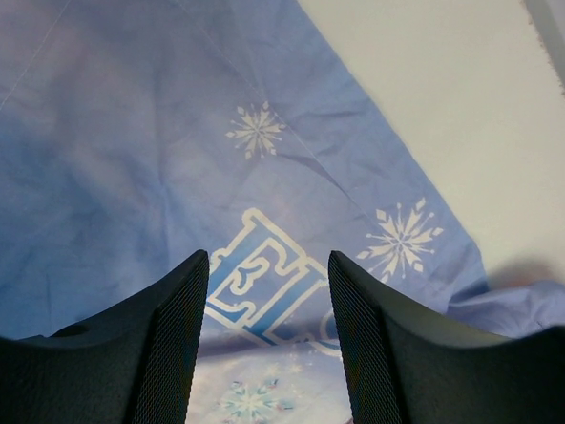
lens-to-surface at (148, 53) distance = 185 mm
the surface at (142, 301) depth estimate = 93 mm
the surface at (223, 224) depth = 236 mm
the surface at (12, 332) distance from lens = 217 mm
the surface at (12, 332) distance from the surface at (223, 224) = 140 mm
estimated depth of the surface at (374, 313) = 87 mm
